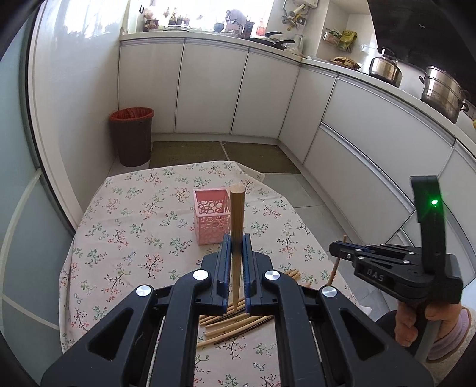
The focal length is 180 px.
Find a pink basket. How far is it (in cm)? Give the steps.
Location: (212, 202)
Opposite edges: (211, 188), (213, 243)
Size in pixels = √((213 - 211)² + (243 - 188)²) = 55 px
Real size ≈ 11.7 cm
Depth = focal length · real size / size in pixels = 180 · 11.7 / 55 = 38.3 cm
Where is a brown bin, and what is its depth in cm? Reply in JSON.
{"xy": [131, 125], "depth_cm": 76.8}
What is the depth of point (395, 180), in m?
0.553
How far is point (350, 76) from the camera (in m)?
0.664
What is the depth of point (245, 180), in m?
0.584
